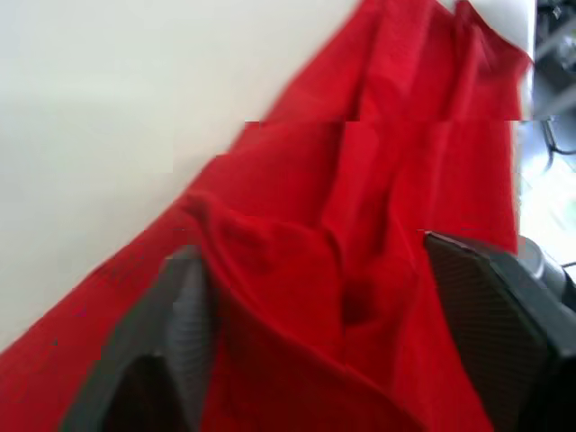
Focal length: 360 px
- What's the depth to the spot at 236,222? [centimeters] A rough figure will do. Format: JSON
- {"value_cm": 10}
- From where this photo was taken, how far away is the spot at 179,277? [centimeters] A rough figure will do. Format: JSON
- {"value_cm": 7}
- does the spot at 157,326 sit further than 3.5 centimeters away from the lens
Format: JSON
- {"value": true}
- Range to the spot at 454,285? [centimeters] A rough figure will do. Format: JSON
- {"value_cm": 8}
